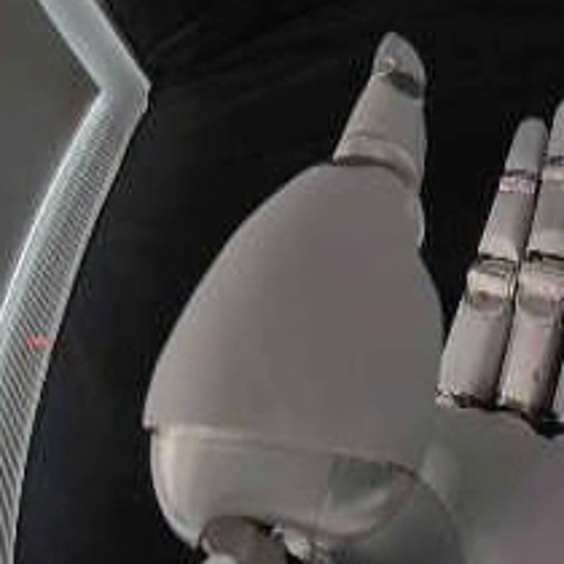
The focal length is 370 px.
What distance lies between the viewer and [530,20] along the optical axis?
2.421ft

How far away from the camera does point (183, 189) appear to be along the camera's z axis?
4.528 ft

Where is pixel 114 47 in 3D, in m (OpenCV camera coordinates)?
(-0.954, -0.908, 1.748)

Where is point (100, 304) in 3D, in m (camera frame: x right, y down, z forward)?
(-0.735, 0.093, 1.458)

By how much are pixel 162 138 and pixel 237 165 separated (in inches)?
24.88

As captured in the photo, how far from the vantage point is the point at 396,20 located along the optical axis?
1.043 meters

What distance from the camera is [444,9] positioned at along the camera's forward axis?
3.095ft

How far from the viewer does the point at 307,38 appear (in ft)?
4.258

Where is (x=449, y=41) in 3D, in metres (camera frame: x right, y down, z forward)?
(0.465, -0.566, 0.884)

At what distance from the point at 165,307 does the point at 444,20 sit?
3.776 ft

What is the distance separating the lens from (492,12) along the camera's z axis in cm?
82.4

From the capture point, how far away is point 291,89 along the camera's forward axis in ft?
4.011

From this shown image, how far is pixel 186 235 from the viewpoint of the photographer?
4.143 feet

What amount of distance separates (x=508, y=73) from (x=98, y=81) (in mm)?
1860

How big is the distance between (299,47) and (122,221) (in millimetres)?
960

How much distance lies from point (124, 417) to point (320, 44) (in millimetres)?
1213

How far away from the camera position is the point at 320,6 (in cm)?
133.6

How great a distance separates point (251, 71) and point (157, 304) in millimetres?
815
